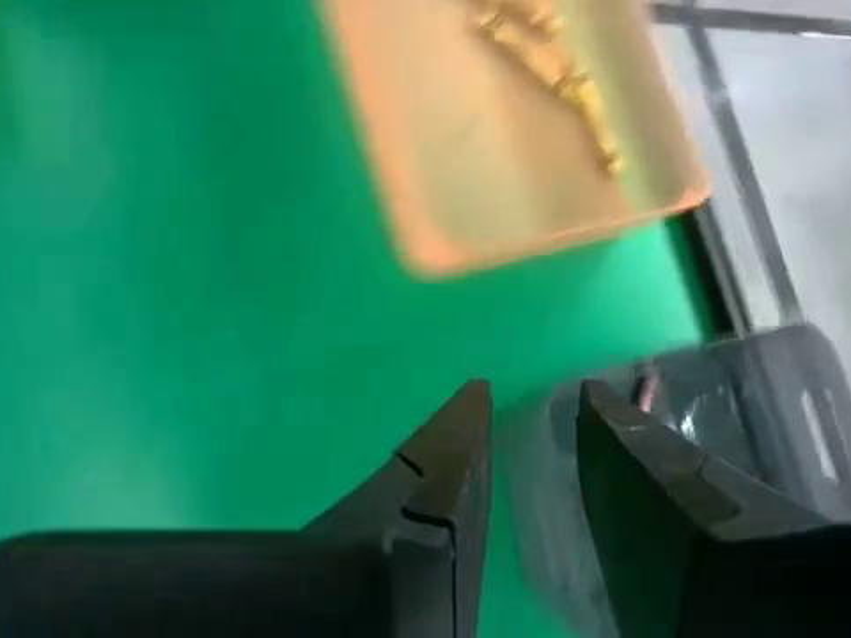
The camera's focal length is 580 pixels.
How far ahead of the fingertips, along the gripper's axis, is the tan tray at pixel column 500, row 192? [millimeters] 275
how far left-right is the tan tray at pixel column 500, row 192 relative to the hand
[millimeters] left: 6
